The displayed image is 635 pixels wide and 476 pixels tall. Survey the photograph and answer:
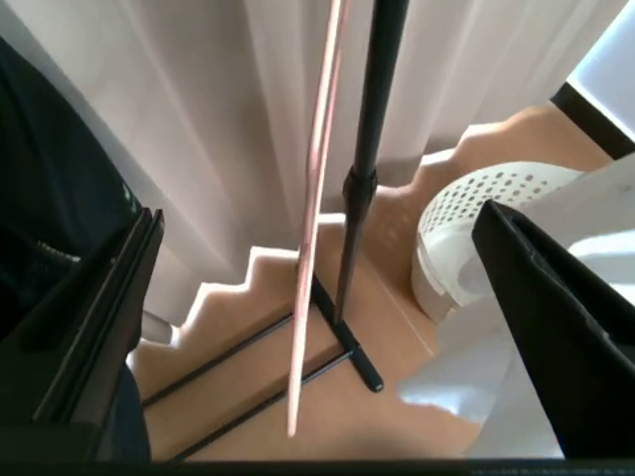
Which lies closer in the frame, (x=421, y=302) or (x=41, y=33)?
(x=41, y=33)

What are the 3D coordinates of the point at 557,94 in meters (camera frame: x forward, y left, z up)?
(1.466, -0.778, 0.468)

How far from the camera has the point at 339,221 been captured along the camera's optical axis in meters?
1.34

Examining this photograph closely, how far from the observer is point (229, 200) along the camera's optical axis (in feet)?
3.06

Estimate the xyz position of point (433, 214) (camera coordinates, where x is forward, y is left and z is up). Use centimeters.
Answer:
(109.0, -28.1, 5.8)

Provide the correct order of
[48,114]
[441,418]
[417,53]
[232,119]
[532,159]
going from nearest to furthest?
[48,114] < [232,119] < [417,53] < [441,418] < [532,159]

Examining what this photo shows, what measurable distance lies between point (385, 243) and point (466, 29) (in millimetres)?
650

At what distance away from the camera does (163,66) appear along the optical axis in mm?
549

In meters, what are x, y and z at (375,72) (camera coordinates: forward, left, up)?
(0.314, -0.041, 0.119)

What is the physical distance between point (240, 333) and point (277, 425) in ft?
0.86

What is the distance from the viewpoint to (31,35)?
391 millimetres

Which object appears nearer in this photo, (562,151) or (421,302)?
(421,302)

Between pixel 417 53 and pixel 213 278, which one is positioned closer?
pixel 417 53

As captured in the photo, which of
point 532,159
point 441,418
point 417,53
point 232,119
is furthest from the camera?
point 532,159

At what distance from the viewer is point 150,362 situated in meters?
1.19

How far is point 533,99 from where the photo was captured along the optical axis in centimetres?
140.4

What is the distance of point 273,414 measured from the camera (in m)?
1.13

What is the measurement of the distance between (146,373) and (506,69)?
4.049 ft

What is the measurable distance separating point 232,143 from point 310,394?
0.71 m

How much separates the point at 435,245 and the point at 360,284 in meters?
0.25

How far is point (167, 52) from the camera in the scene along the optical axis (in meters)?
0.54

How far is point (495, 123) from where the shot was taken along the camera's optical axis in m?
1.48

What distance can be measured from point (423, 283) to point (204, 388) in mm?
644
